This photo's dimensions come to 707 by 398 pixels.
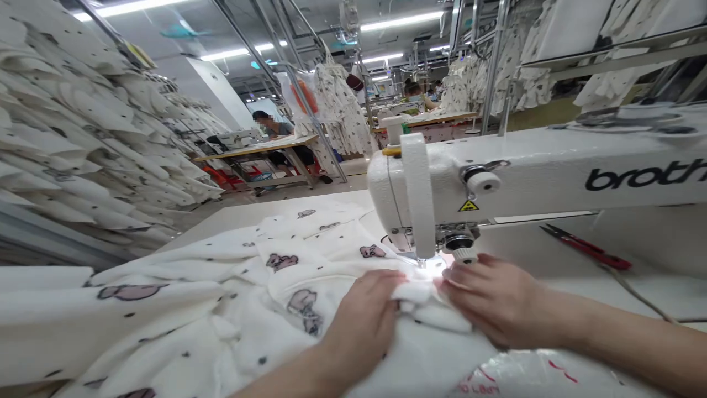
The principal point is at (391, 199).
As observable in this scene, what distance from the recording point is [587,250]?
0.240 m

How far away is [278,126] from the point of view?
2.042m

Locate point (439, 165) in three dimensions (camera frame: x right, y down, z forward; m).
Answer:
(0.031, -0.029, 0.114)

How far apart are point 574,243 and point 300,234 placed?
18.04 inches

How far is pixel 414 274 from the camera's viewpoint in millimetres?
235

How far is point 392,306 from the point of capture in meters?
0.181

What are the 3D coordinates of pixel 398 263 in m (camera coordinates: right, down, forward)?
(0.011, 0.123, 0.256)

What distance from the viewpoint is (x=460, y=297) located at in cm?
17.2

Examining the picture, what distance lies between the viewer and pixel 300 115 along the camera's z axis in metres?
1.724

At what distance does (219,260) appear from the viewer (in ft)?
0.982

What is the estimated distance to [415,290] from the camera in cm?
18.3

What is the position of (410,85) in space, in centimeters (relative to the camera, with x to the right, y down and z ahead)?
(20.2, -156.4, 183.5)

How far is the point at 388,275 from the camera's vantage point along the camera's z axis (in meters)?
0.206
